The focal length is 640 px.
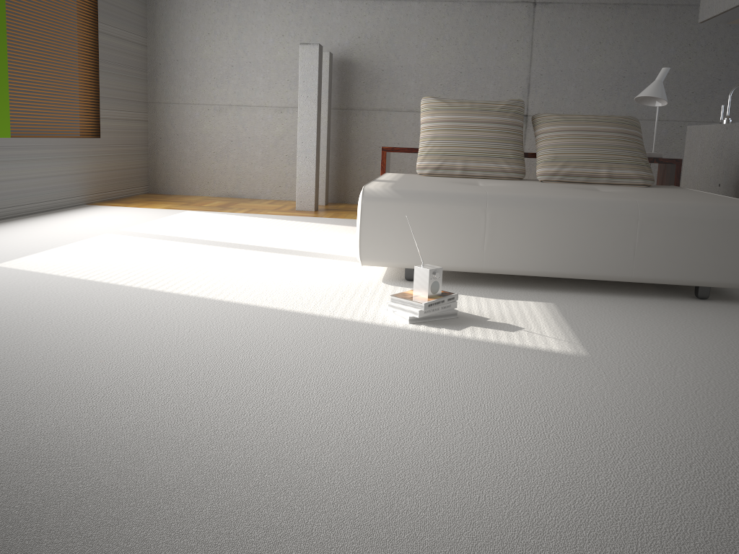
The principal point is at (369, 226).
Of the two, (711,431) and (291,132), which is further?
(291,132)

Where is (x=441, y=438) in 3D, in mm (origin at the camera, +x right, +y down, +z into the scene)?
(192, 568, 1706)

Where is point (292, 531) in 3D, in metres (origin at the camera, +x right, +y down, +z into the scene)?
(-0.15, 0.61, 1.28)

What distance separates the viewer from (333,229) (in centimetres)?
542

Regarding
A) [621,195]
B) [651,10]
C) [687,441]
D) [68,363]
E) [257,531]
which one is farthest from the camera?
[651,10]

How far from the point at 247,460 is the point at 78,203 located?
5433mm

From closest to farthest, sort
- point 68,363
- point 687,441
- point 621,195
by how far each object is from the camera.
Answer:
1. point 687,441
2. point 68,363
3. point 621,195

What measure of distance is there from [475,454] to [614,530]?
0.39m

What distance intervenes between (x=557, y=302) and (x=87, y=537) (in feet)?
8.15

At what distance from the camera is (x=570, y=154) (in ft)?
14.7

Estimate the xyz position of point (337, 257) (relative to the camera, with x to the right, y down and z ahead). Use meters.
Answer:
(-0.21, 0.20, 4.18)

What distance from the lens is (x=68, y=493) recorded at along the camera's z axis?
138 centimetres

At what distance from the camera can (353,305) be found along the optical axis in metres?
3.00

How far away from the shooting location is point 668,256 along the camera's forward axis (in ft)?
10.8

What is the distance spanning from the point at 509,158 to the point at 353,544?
3677 millimetres

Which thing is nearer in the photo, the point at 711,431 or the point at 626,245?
the point at 711,431

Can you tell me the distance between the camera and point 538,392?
80.4 inches

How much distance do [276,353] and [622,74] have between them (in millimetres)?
5983

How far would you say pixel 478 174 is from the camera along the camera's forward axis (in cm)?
460

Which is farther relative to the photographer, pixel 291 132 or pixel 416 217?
pixel 291 132

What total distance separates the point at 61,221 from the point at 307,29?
3523mm

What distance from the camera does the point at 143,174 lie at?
7.62 metres

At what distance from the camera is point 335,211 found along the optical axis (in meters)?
6.66
